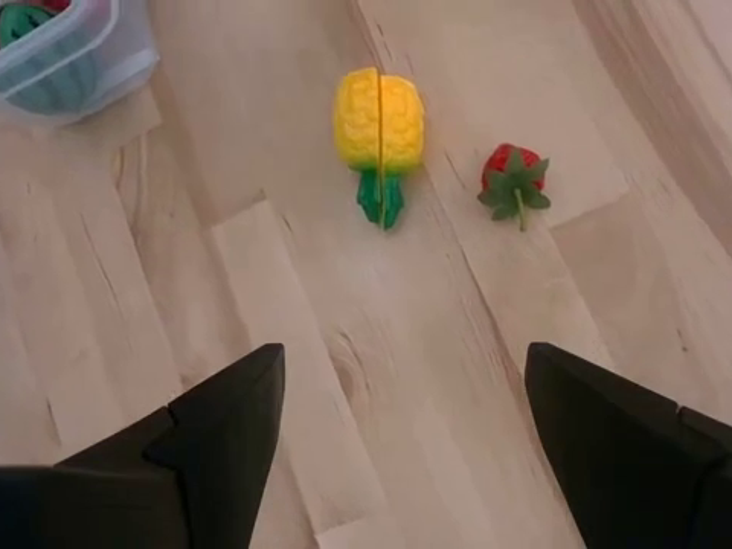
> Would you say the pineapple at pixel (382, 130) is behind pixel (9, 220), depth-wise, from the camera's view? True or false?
False.
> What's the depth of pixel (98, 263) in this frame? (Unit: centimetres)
Around 31.8 cm.
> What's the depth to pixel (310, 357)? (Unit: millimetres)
Around 284 mm.
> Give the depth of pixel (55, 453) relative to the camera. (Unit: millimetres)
Around 308 mm.
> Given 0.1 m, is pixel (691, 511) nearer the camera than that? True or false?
True.
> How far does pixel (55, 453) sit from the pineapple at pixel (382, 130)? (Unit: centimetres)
Around 28.1 cm.
